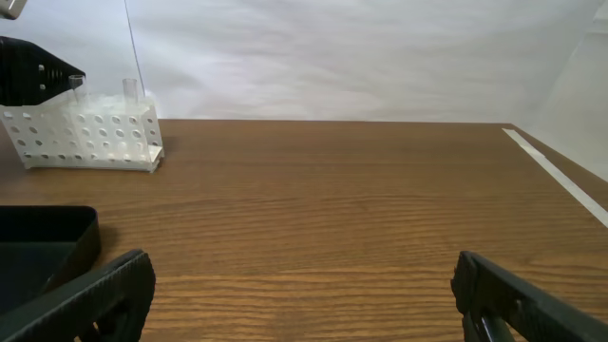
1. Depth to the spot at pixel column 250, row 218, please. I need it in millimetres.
376 mm.
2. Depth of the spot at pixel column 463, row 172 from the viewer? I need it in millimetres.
500 mm.
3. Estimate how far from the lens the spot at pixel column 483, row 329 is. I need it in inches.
3.3 in.
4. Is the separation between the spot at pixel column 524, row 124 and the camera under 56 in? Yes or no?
Yes.
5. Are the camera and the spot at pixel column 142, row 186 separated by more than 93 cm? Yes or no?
No.
